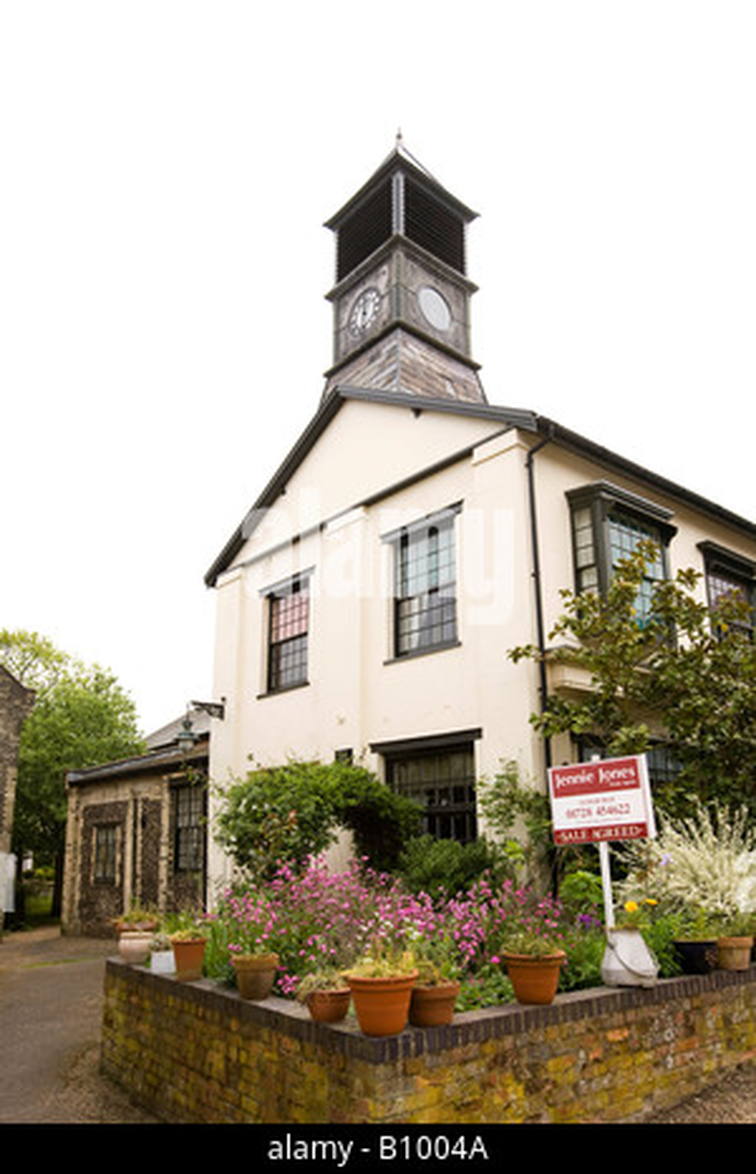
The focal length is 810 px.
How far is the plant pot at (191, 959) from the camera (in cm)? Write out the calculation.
Opposite edges: (188, 937), (188, 981)
Real span ≈ 32.9 cm
Span in pixels = 981 - 937 = 44 px
Distance from the camera = focal length * real span / span in pixels = 810 * 32.9 / 44 = 605.7 cm
